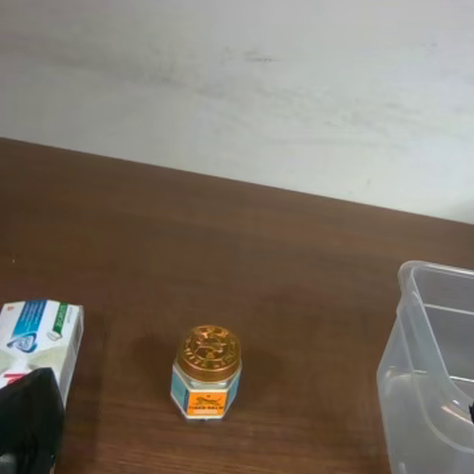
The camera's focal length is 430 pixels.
Give me the fingertip distance to the small gold-lidded jar near x=208, y=361. Report lengths in cm. Return JSON.
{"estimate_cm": 16.9}

